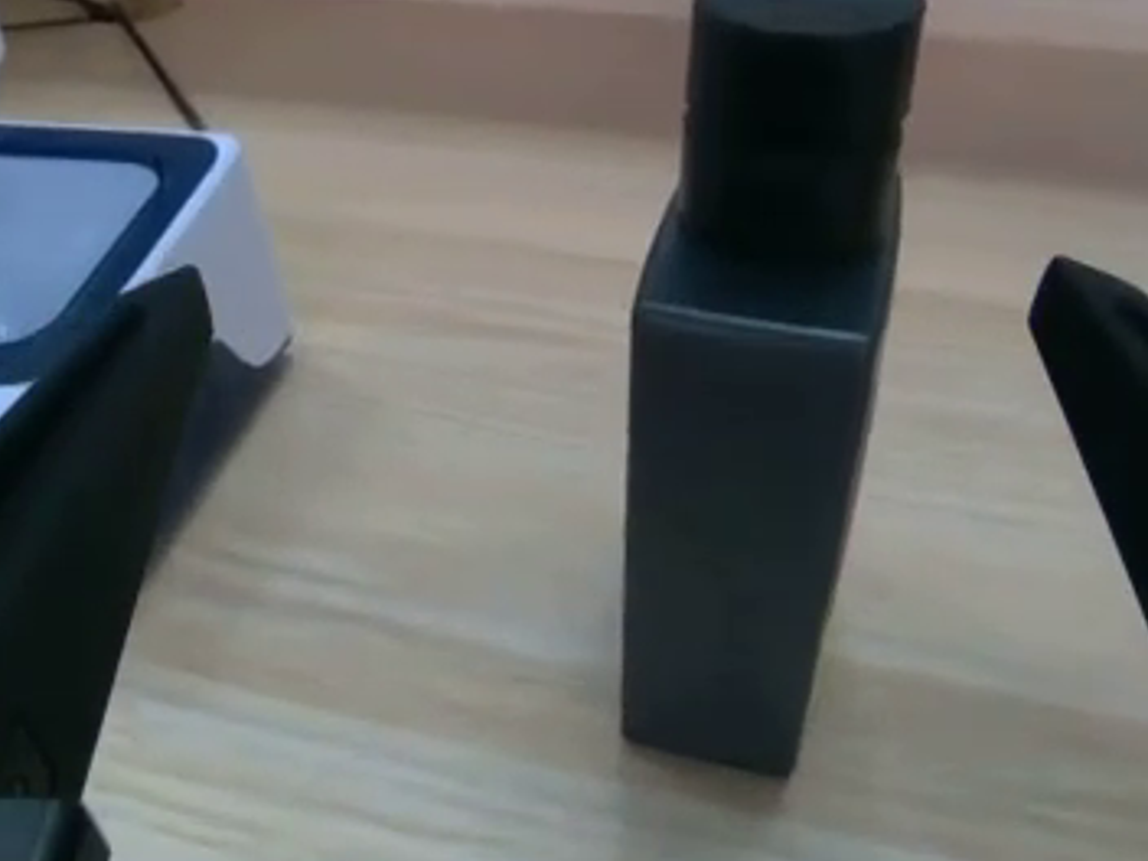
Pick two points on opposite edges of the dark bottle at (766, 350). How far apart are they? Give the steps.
Physical span ≈ 3.2 cm
Edge pixels: (632, 329), (877, 369)
Apparent span = √((877 - 632)² + (369 - 329)²) = 248 px
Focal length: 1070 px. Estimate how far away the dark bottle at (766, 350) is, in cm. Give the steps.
Depth = focal length · physical span / apparent span = 1070 · 3.2 / 248 = 13.8 cm
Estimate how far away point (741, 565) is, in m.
0.166
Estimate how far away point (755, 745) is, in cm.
19.6
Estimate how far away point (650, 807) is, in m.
0.197
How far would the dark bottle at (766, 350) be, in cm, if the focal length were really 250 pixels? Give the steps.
Depth = focal length · physical span / apparent span = 250 · 3.2 / 248 = 3.2 cm
